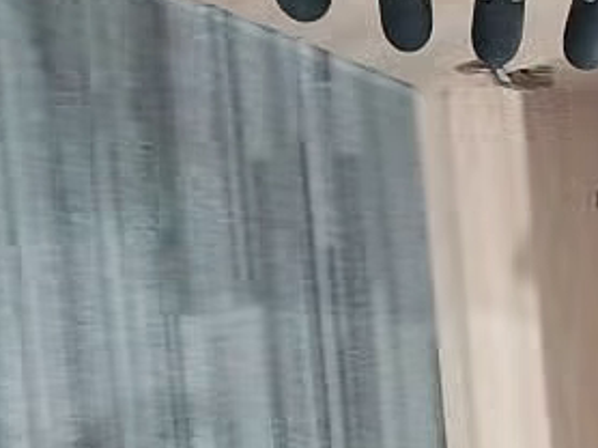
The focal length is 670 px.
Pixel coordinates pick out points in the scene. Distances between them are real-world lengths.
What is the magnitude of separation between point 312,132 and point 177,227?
0.163 meters

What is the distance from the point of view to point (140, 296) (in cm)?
62.6

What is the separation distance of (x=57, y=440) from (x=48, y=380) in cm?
4.9

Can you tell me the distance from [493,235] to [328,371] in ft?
0.749

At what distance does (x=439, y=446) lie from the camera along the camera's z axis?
29.94 inches

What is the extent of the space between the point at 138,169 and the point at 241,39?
156 millimetres

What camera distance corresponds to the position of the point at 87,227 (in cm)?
60.8

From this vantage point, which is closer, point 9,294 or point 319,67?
point 9,294

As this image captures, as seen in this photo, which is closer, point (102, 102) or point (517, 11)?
point (517, 11)

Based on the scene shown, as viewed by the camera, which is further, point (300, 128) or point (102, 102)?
point (300, 128)

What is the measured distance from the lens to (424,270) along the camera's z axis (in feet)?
2.466

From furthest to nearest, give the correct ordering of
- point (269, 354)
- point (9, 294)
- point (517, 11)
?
point (269, 354) > point (9, 294) > point (517, 11)

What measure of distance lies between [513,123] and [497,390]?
299 mm

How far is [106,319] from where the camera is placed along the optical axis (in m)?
0.614

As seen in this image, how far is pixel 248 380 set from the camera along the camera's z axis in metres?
0.665

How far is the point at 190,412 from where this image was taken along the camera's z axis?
0.642 m

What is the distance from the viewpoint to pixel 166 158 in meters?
0.635

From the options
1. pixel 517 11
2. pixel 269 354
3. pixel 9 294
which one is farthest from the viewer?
pixel 269 354

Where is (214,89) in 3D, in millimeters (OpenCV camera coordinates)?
(-74, -125, 653)

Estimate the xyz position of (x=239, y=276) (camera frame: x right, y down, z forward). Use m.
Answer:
(-0.052, 0.050, 0.663)

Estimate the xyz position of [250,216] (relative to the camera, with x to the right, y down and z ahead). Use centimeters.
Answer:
(-4.2, -0.7, 66.7)

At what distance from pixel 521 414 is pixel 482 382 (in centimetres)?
7.2

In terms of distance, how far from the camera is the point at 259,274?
2.197 ft
